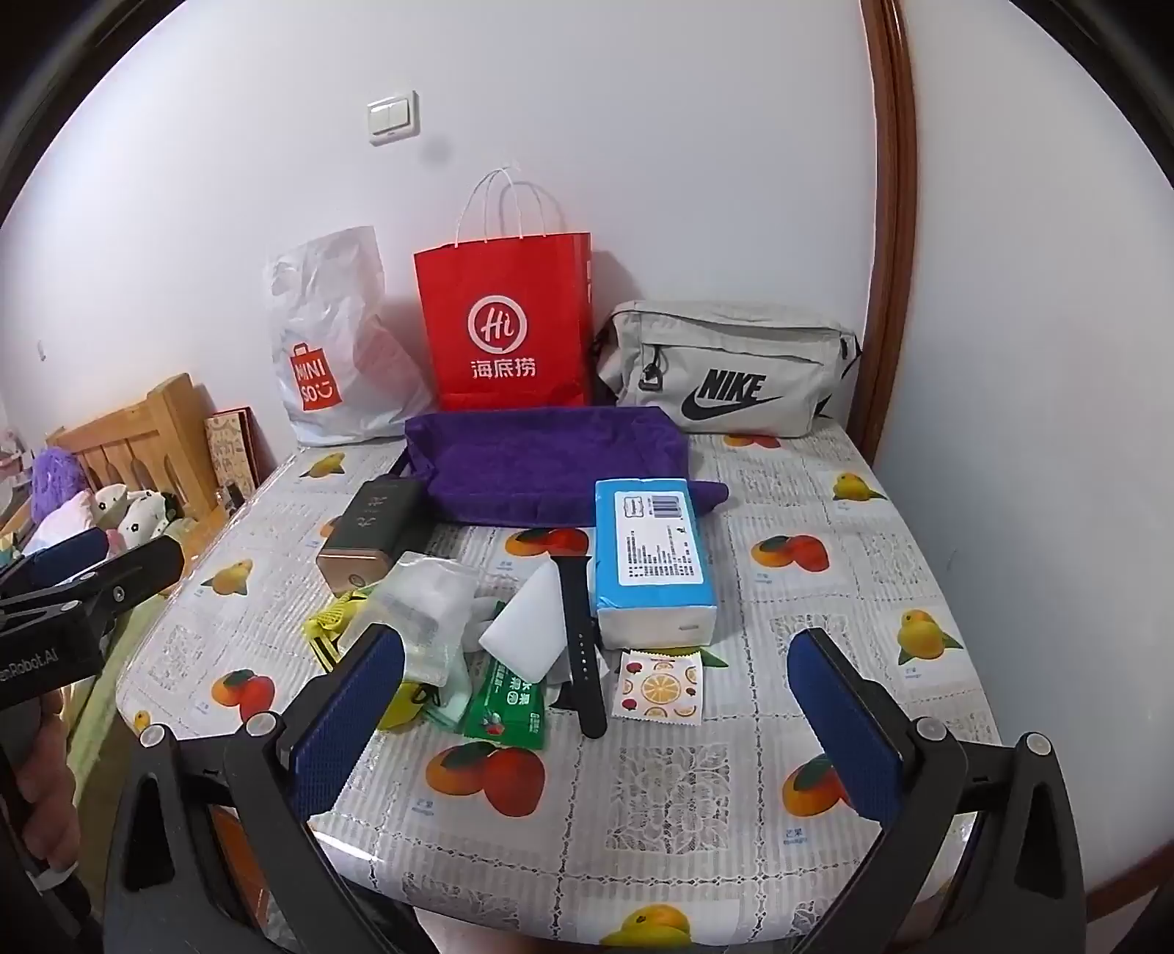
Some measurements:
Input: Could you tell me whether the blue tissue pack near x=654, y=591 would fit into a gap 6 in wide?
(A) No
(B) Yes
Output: B
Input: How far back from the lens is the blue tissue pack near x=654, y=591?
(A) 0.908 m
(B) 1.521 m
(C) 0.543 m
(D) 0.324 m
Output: D
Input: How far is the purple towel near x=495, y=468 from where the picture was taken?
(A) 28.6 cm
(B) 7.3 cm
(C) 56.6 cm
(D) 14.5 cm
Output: C
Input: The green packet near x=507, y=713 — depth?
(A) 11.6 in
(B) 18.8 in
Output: A
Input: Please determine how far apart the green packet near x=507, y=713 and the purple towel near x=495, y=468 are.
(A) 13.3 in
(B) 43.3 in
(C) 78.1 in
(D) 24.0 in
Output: A
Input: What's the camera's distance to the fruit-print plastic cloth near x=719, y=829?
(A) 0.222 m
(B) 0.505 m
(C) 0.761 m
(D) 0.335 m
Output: A
